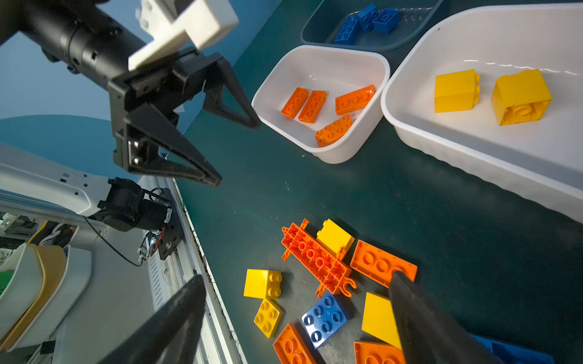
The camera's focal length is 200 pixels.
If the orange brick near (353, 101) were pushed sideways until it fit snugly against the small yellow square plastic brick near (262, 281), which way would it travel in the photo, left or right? Left
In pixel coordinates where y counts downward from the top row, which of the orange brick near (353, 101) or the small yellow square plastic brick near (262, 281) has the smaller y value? The orange brick
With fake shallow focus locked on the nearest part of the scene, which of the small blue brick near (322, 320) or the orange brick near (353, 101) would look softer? The orange brick
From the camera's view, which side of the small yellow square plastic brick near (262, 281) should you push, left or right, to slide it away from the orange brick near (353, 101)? Right
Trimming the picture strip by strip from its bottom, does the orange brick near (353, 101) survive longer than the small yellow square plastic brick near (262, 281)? Yes
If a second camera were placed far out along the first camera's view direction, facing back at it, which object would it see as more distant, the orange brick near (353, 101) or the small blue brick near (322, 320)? The small blue brick
